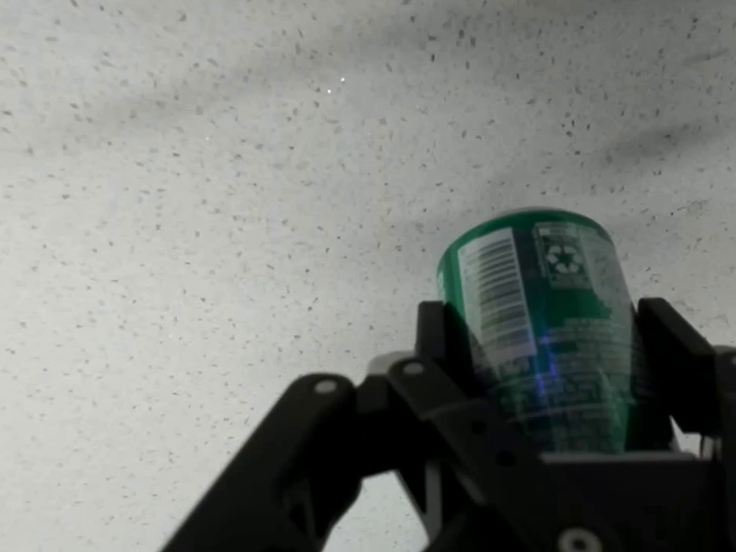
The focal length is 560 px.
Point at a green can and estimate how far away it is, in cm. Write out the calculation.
Position in the image: (550, 330)
Edges: (474, 361), (632, 313)
Span in pixels = √((632 - 474)² + (361 - 313)²) = 165 px
Physical span ≈ 4.3 cm
Distance = focal length · physical span / span in pixels = 560 · 4.3 / 165 = 14.6 cm
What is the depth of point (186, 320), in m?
0.283
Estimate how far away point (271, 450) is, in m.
0.096
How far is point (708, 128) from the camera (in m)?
0.248
